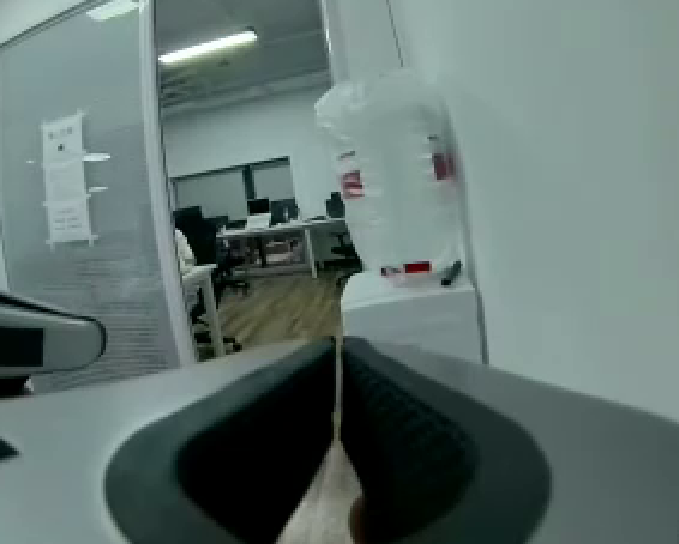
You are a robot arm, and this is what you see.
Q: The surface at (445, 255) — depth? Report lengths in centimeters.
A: Roughly 76.6 cm from the viewpoint.
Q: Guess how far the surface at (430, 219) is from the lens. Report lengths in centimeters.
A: 73.7 cm or so.
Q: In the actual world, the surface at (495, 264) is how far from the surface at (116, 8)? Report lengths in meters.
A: About 2.136 m apart.
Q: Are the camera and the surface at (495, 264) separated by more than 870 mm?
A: Nope.
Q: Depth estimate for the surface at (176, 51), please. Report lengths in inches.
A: The depth is 127.9 in.
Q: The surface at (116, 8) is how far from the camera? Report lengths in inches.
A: I'd estimate 54.8 in.
